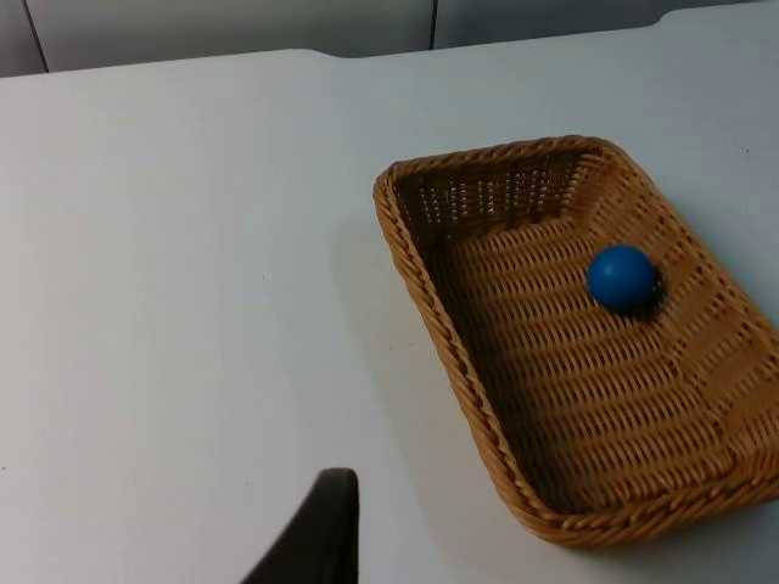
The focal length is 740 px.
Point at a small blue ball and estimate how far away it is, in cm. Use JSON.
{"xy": [621, 274], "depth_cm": 50.0}
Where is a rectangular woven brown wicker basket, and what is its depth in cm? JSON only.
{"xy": [623, 428], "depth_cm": 46.3}
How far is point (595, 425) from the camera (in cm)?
46.4
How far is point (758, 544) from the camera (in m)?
0.43
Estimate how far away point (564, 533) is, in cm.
35.9
